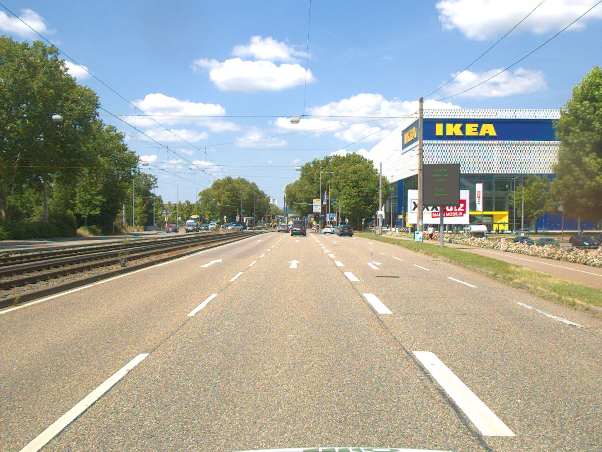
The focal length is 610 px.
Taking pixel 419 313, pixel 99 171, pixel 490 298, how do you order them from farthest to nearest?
pixel 99 171
pixel 490 298
pixel 419 313

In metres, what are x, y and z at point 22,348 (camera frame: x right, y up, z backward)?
(-3.36, -1.41, -7.44)

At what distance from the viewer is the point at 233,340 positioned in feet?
26.0

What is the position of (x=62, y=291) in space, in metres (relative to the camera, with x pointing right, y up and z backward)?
(-5.20, -1.36, -13.44)

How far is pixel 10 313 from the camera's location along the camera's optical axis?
1017cm

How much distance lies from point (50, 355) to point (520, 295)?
396 inches

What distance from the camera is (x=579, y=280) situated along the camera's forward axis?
15981 mm

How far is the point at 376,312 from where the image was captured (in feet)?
34.1

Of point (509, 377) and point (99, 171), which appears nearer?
point (509, 377)

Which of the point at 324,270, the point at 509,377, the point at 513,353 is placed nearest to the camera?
the point at 509,377

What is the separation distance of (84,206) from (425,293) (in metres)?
70.2

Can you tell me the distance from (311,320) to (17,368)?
4392mm

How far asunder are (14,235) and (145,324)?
5038 centimetres

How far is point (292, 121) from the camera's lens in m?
42.5

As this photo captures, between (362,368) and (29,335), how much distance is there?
466 cm

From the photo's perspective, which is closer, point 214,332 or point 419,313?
point 214,332

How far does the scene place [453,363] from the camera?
22.1 ft

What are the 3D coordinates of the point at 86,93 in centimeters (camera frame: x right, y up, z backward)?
(-1990, 1175, -5696)

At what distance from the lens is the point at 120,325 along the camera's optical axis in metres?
9.08

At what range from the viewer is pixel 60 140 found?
65.5 metres

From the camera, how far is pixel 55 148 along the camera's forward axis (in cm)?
5919

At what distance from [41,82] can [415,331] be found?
51603 millimetres

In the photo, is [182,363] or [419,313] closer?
[182,363]
